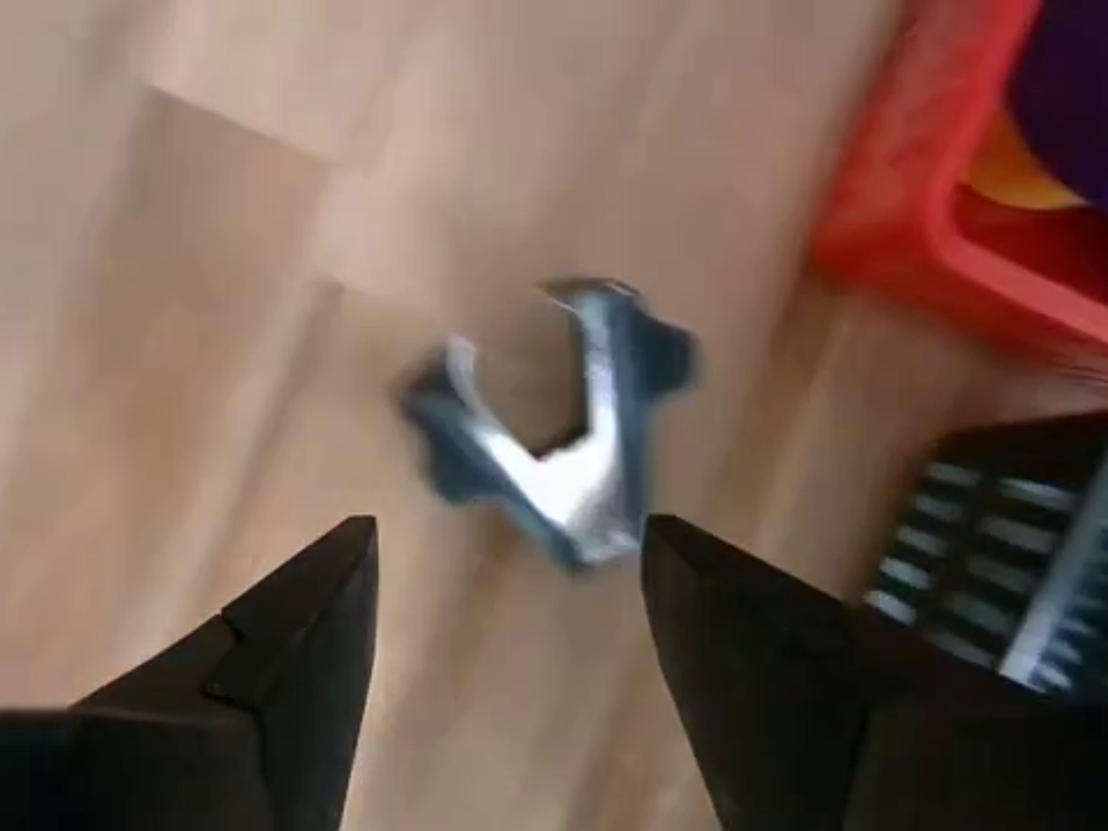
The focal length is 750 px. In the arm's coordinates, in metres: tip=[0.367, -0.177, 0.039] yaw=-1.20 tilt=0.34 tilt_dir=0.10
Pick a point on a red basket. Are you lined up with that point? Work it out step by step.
Red basket: pixel (1019, 273)
Spot straight below the gripper: (484, 501)
Offset right in the image ≈ 0.066 m
Offset up in the image ≈ 0.038 m
Image right, in the arm's axes = (cos(yaw), sin(yaw)) = (cos(-1.20), sin(-1.20)) = (0.362, -0.932)
Image up, in the arm's axes = (-sin(yaw), cos(yaw)) = (0.932, 0.362)
Move = offset right × image right + offset up × image up = 0.066 × (0.362, -0.932) + 0.038 × (0.932, 0.362) = (0.059, -0.048) m
New position = tip + move = (0.367, -0.177) + (0.059, -0.048) = (0.426, -0.225) m
Length of the move = √(0.059² + (-0.048)²) = 0.076 m
Lined up (within 0.02 m)? 0.076 ≥ 0.02, so no
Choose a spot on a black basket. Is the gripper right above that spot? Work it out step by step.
Black basket: pixel (1028, 562)
Spot straight below the gripper: (484, 501)
Offset right in the image ≈ 0.075 m
Offset up in the image ≈ -0.003 m
Image right, in the arm's axes = (cos(yaw), sin(yaw)) = (cos(-1.20), sin(-1.20)) = (0.362, -0.932)
Image up, in the arm's axes = (-sin(yaw), cos(yaw)) = (0.932, 0.362)
Move = offset right × image right + offset up × image up = 0.075 × (0.362, -0.932) + (-0.003) × (0.932, 0.362) = (0.024, -0.071) m
New position = tip + move = (0.367, -0.177) + (0.024, -0.071) = (0.391, -0.248) m
Length of the move = √(0.024² + (-0.071)²) = 0.075 m
Lined up (within 0.02 m)? 0.075 ≥ 0.02, so no
